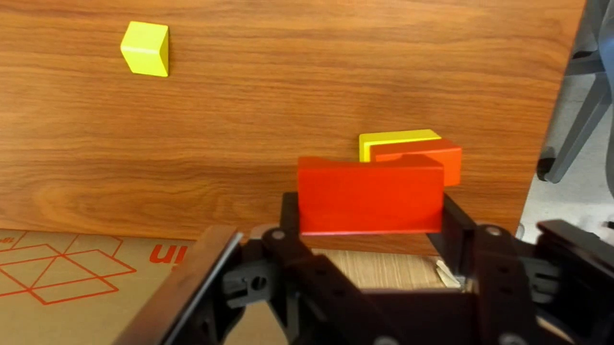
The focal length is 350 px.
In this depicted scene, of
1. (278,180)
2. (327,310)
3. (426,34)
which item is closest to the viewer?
(327,310)

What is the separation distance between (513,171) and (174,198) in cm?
31.6

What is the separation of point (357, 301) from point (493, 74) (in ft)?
0.912

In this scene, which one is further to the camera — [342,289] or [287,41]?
[287,41]

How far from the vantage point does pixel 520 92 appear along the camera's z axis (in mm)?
298

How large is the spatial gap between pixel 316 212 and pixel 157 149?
0.730 feet

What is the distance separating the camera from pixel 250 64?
11.46 inches

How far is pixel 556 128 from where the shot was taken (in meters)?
1.114

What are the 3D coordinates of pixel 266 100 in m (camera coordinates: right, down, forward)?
(-0.034, -0.062, 0.302)

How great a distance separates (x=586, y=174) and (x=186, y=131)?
133.1 centimetres

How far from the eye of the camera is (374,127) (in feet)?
1.015

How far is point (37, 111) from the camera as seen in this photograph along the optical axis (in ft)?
1.004

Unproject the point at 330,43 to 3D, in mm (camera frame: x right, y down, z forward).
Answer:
(19, -106, 285)

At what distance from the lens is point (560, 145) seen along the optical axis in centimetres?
113.6

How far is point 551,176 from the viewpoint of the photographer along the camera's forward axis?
3.700 ft

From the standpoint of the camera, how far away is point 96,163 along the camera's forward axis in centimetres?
32.4

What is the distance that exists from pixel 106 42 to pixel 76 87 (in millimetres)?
49

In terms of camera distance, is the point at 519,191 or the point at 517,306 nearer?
the point at 517,306

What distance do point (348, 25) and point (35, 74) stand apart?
10.35 inches

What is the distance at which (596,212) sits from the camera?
1.211 meters

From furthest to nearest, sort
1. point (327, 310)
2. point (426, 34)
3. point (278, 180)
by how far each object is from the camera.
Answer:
point (278, 180), point (426, 34), point (327, 310)

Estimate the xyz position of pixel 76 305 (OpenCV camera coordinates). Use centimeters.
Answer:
(-19.0, 10.9, 29.0)
